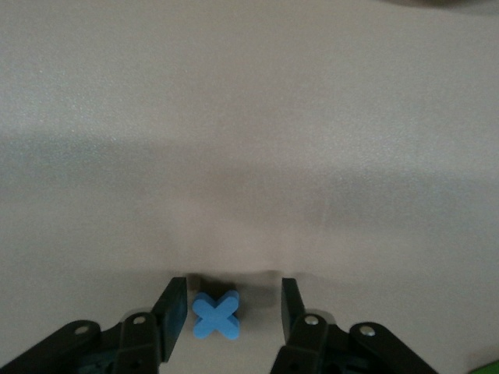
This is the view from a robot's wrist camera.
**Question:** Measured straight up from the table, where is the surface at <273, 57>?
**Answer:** Its height is 0.0cm.

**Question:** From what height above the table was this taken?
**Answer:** It's 15.5cm up.

